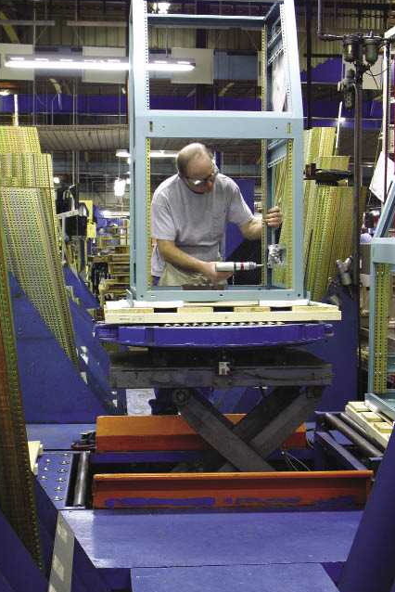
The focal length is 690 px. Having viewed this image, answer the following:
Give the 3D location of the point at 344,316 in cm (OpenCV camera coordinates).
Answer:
(120, 17, 564)

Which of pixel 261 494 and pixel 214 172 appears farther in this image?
pixel 214 172

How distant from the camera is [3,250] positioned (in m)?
2.55

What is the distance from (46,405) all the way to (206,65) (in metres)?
9.97

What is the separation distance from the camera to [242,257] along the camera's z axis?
6.08m

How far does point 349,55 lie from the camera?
5.51 m

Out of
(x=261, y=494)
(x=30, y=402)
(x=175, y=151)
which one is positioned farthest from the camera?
(x=175, y=151)

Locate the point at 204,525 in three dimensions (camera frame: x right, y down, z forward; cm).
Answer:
(3, 108, 327)

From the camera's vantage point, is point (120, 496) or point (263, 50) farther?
point (263, 50)

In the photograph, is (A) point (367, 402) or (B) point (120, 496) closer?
(B) point (120, 496)

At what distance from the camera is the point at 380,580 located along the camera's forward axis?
5.86 ft

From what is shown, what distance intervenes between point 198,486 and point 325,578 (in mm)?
953

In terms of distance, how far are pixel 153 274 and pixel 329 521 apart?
7.06 feet

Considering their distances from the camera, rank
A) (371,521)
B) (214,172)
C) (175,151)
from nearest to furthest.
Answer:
(371,521)
(214,172)
(175,151)

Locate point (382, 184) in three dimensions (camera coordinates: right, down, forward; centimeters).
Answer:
(176, -106, 654)

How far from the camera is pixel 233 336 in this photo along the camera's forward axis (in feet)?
10.8

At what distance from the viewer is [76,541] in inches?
101

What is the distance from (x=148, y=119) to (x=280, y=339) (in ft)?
4.39

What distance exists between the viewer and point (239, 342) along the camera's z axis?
3307mm

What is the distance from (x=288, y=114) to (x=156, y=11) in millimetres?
12626

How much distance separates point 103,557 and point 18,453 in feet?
2.11

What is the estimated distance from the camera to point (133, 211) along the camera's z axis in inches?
158

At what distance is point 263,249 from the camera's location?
4677 millimetres
